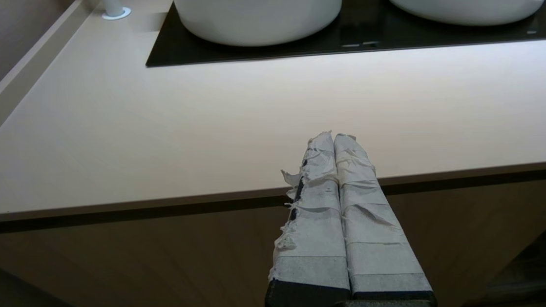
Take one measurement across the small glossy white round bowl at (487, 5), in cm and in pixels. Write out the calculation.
Physical span ≈ 26.3 cm
Edge pixels: (395, 5), (541, 5)
Span in the image = 541 - 395 = 146 px
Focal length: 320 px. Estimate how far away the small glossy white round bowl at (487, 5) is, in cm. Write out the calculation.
Distance from the camera = focal length * physical span / span in the image = 320 * 26.3 / 146 = 57.6 cm
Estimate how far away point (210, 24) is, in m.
0.529
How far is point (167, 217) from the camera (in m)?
0.372
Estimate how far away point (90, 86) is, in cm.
49.9
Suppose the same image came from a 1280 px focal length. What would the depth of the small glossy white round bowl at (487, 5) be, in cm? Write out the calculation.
Distance from the camera = focal length * physical span / span in the image = 1280 * 26.3 / 146 = 230.6 cm
